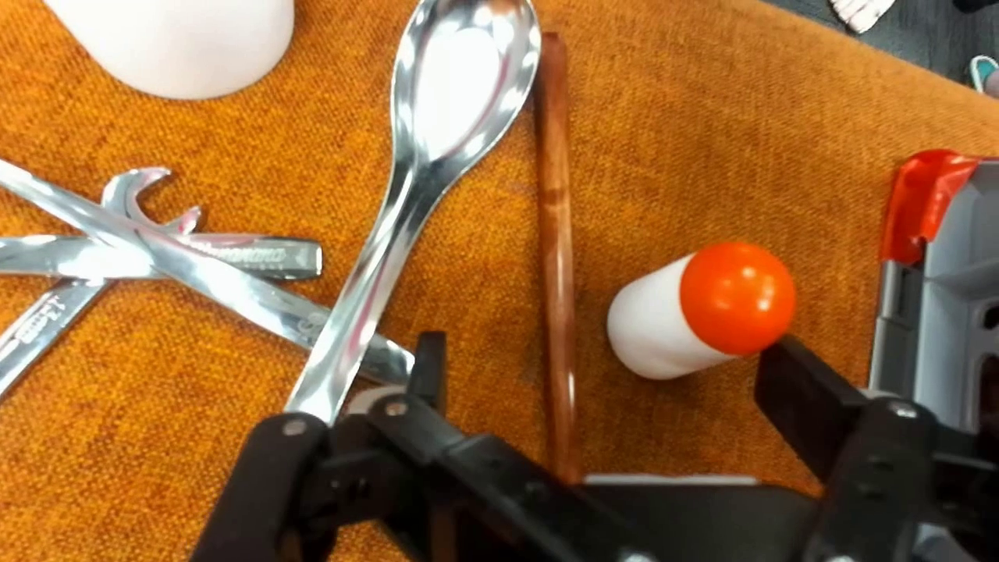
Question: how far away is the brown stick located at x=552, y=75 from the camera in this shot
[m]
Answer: Somewhere near 0.205 m.

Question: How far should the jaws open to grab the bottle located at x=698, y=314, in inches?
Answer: The bottle located at x=698, y=314: about 1.1 in.

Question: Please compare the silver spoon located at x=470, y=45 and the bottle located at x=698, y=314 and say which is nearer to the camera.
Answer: The nearer one is the bottle.

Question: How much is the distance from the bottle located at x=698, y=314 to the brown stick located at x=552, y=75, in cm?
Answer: Somewhere around 10.9 cm.

